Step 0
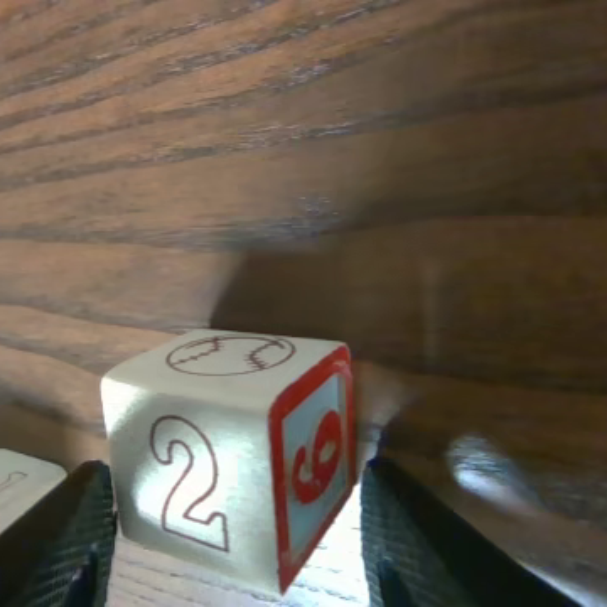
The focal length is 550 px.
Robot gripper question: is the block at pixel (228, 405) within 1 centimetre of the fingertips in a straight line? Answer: no
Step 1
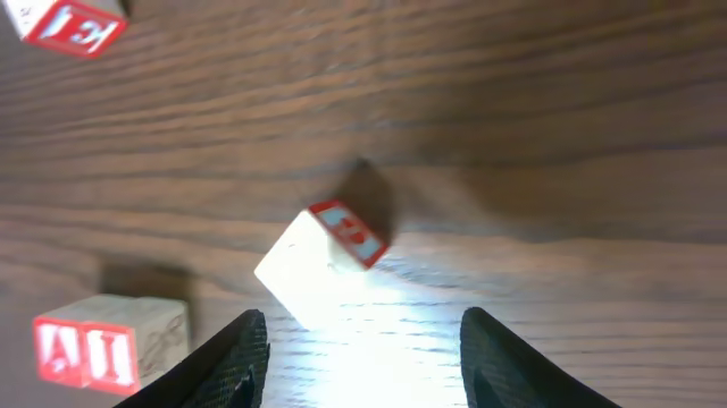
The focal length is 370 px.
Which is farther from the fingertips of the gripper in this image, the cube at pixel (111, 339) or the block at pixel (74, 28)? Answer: the block
